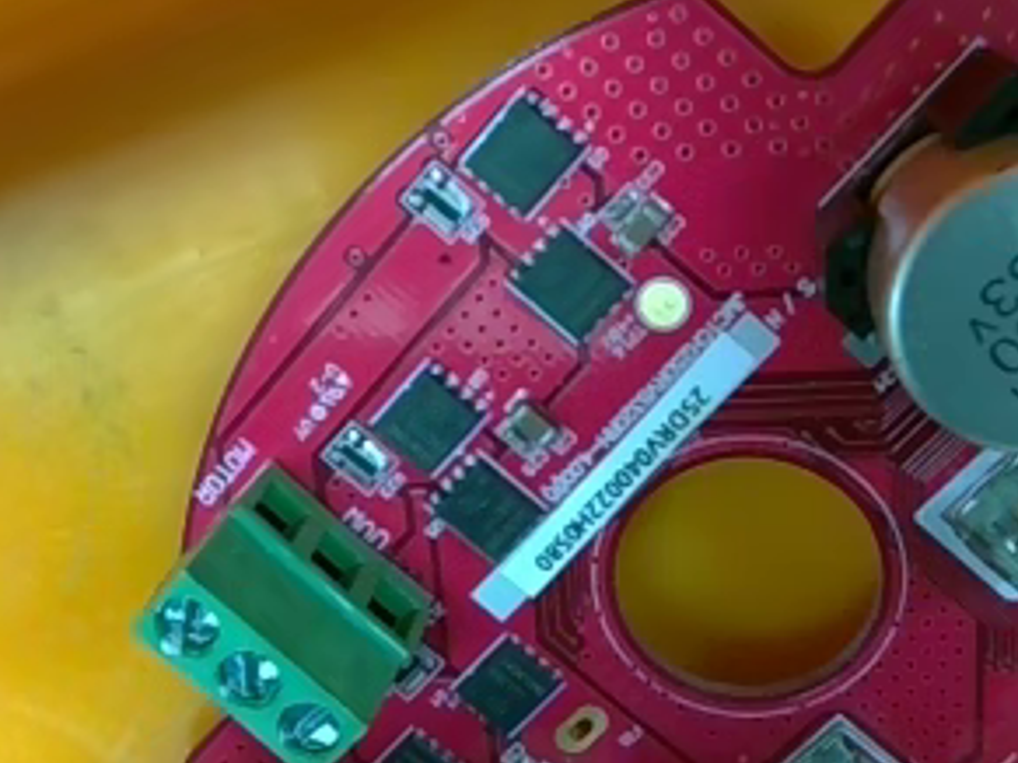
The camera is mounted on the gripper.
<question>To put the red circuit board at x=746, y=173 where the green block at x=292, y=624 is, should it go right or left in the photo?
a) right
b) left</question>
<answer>b)</answer>
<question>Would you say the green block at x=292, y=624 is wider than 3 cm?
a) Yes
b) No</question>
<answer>b)</answer>
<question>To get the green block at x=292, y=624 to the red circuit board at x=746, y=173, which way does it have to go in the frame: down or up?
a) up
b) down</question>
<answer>a)</answer>
